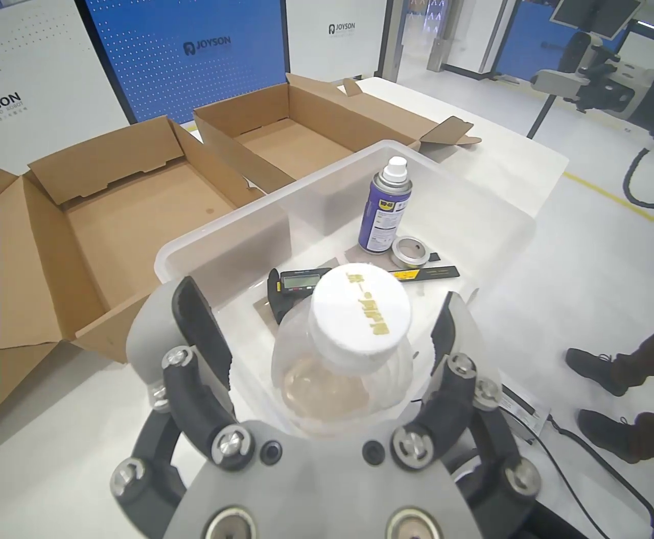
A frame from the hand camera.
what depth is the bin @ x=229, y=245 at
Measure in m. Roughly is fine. It's roughly 0.22 meters from the lens.
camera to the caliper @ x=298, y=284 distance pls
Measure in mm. The depth is 267 millimeters.
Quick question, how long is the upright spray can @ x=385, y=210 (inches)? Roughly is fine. I'd guess 5 inches.
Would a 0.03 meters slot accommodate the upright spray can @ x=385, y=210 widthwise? nope
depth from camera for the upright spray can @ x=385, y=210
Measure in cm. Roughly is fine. I'd say 26 centimeters.
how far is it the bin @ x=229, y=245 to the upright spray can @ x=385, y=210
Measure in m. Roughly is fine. Roughly 0.16 meters.
